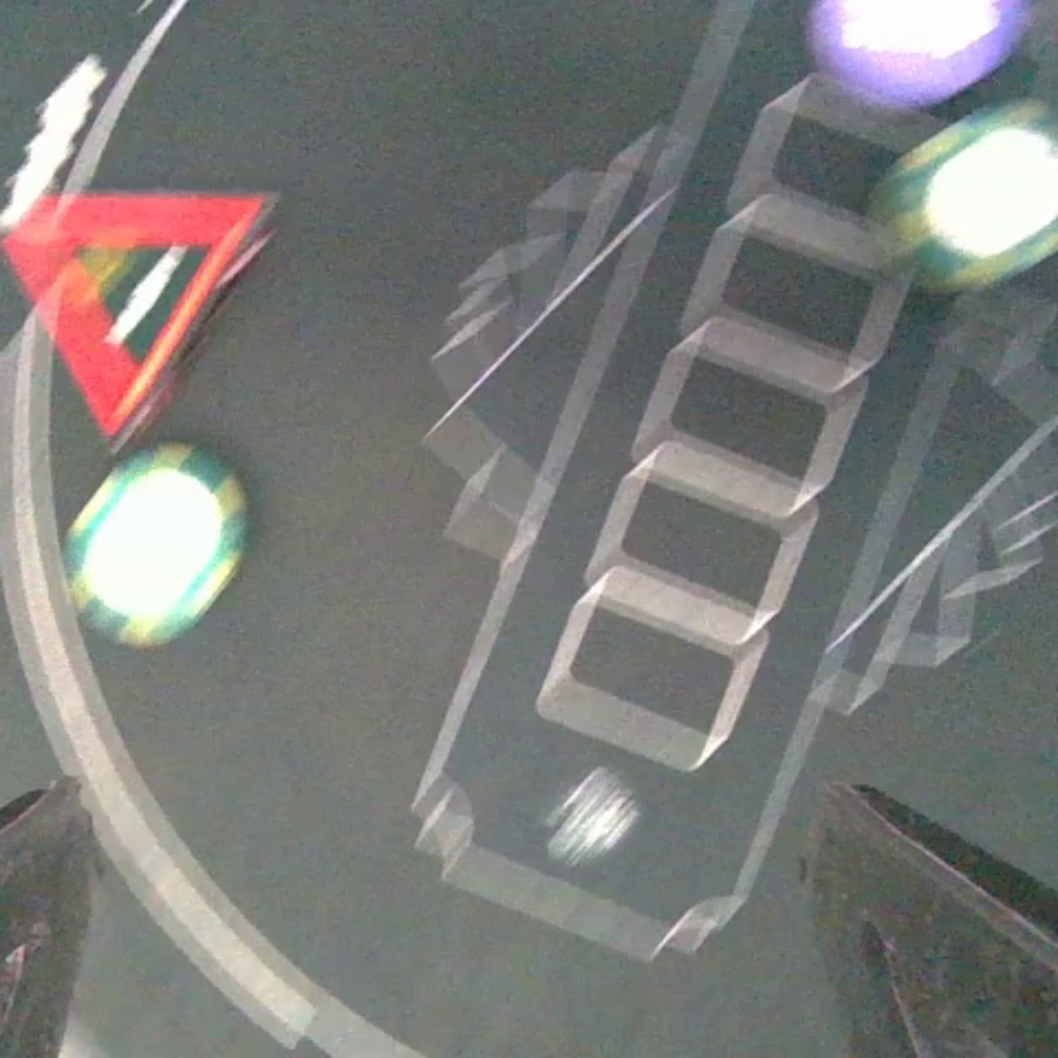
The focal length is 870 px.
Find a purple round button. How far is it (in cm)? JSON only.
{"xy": [904, 54], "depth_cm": 22.4}
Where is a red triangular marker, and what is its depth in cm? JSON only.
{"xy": [42, 247], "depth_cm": 22.8}
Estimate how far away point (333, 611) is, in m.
0.228
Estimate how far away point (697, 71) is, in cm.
22.8
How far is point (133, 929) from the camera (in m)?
0.228
